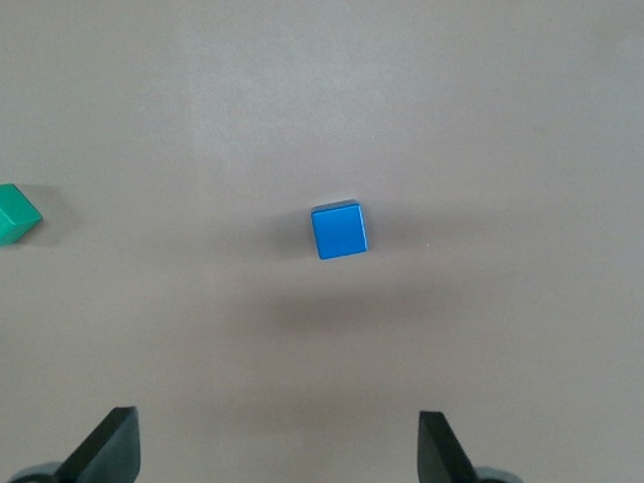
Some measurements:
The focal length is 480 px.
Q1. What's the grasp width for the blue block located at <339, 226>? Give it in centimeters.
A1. 5.0 centimeters

